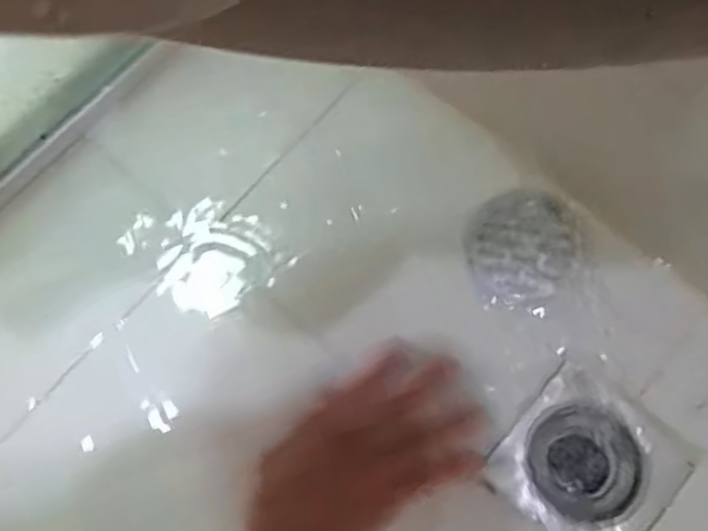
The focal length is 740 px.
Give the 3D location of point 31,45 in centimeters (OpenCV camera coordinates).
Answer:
(-20.5, -14.0, 47.2)

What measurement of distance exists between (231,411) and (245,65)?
25.5 centimetres

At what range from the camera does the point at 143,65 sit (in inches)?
21.81

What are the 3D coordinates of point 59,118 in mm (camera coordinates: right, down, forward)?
(-212, -106, 535)

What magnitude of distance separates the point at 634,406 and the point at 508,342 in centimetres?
9.1

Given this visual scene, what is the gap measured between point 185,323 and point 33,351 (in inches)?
4.19

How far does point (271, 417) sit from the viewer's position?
506 mm

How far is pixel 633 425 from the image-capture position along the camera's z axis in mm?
488

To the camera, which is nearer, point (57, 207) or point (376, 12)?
point (376, 12)

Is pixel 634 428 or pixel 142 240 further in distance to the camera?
pixel 142 240

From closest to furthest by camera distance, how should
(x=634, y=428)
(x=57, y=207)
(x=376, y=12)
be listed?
(x=376, y=12) < (x=634, y=428) < (x=57, y=207)

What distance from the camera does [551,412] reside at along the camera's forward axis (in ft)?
1.638

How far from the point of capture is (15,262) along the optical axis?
1.751 ft

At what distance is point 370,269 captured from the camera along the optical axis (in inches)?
20.87

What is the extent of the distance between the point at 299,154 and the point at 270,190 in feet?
0.115

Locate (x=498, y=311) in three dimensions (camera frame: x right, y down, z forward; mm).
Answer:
(100, 32, 513)

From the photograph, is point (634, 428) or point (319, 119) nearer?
point (634, 428)

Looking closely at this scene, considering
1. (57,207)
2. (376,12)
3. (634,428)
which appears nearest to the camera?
(376,12)

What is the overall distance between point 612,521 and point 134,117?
1.427 ft

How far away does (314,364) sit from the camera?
1.681 ft

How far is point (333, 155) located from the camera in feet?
1.819

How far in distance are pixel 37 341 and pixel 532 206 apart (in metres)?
0.365

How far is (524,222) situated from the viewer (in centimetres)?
53.0
